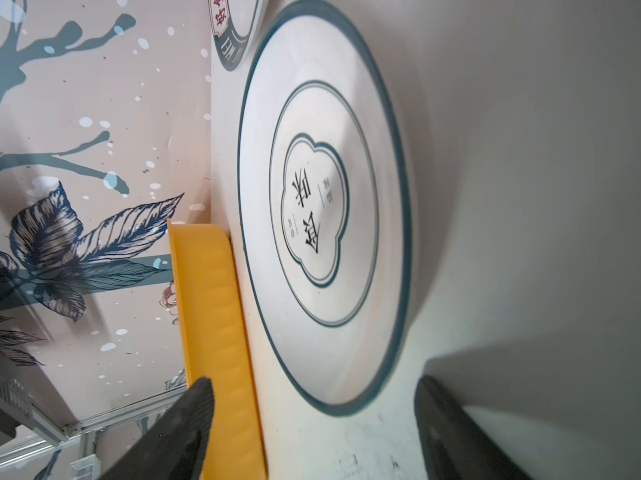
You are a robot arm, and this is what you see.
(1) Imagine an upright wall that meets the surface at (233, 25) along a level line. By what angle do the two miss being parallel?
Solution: 71 degrees
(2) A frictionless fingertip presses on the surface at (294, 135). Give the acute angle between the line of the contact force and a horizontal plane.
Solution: 87 degrees
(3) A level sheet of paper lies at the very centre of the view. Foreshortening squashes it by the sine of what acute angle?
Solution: 29 degrees
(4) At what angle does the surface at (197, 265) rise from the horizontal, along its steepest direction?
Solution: 78 degrees
